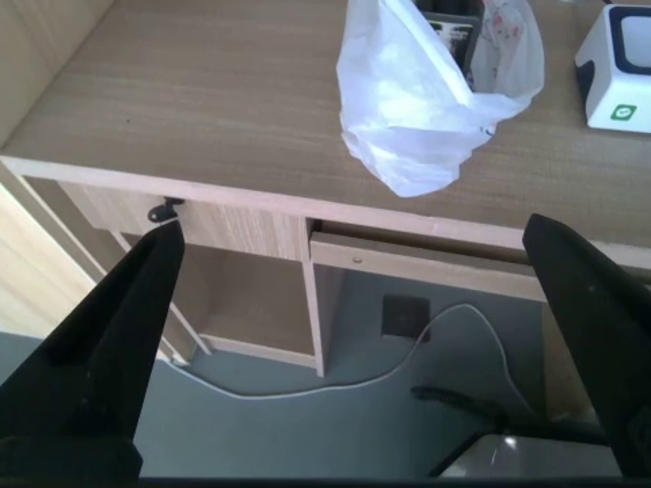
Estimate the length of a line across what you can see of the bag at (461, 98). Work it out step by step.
Physical size ≈ 16.5 cm
Edge pixels: (342, 98), (530, 98)
Size in pixels = 530 - 342 = 188 px
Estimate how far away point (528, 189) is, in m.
0.420
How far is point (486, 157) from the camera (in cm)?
44.2
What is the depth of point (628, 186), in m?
0.417
